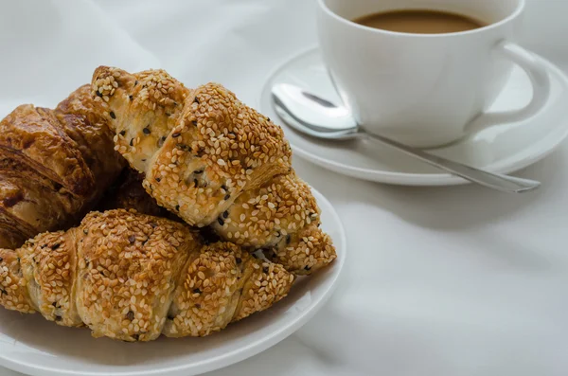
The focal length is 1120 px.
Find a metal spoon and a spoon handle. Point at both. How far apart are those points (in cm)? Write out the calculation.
Metal spoon: pixel (346, 129), depth ~ 55.9 cm
Spoon handle: pixel (463, 169), depth ~ 51.1 cm
Gap in the image plane ~ 5.5 cm
Depth gap = 55.9 - 51.1 = 4.8 cm
Distance = sqrt(gap in the image plane**2 + depth gap**2) = sqrt(5.5**2 + 4.8**2) = 7.3 cm
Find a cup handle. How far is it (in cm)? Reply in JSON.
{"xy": [535, 80], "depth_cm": 53.7}
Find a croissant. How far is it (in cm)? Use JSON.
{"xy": [215, 163], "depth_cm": 42.7}
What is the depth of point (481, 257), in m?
0.490
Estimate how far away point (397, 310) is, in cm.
46.5
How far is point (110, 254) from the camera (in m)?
0.420
